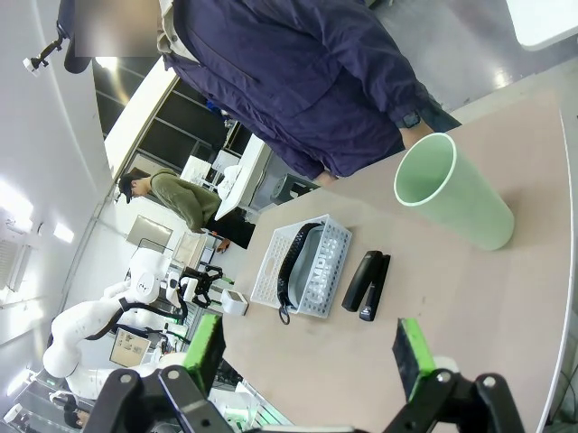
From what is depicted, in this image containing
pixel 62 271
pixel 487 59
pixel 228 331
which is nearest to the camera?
pixel 228 331

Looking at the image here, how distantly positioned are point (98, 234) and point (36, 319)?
2.44 m

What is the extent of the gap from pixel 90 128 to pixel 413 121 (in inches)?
167.19

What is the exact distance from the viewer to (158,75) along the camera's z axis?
605.4cm

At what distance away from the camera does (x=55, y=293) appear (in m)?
4.18

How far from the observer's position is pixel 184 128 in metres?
6.26

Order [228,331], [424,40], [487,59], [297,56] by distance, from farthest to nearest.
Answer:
1. [424,40]
2. [487,59]
3. [228,331]
4. [297,56]

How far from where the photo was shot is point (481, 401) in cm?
7.9

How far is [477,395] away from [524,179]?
38.9 centimetres

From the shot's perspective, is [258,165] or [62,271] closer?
[258,165]

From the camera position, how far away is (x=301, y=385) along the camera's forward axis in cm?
60.8

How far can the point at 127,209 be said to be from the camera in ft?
19.79

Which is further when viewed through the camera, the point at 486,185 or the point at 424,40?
the point at 424,40

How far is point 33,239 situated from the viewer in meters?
2.85

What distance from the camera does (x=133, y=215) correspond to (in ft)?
19.85

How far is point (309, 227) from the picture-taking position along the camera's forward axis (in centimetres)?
68.2

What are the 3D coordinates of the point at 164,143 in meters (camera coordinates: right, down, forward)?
(-2.555, -1.629, 6.200)

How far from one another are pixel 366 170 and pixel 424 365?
68.8 cm

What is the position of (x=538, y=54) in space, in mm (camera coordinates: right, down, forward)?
(1416, -963, 1285)

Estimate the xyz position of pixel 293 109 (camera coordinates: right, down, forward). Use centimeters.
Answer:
(0.7, -25.8, 70.6)

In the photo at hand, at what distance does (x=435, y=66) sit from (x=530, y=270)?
243.7cm

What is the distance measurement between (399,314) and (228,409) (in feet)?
2.58

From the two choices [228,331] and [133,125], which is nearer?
[228,331]
